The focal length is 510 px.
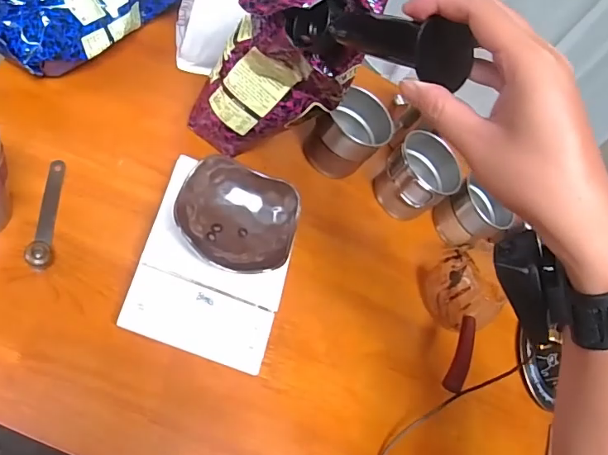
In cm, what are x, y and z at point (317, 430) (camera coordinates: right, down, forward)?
(2.0, 18.3, 44.5)

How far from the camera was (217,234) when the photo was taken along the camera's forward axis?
1.462 ft

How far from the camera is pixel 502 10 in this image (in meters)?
0.223

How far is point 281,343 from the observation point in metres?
0.472

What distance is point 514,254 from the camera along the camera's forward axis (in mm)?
271

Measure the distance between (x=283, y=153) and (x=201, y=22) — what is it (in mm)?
171

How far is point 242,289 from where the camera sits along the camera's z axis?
454mm

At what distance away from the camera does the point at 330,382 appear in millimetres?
472

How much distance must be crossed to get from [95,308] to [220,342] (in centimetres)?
11.3

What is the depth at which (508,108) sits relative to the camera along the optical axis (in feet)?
0.743

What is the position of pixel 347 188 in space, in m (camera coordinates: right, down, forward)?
(0.051, -0.045, 0.590)

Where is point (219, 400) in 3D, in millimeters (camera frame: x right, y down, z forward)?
(-69, 150, 420)

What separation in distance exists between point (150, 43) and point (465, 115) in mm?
442

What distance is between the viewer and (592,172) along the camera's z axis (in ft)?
0.705

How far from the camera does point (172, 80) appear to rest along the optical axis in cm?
55.7
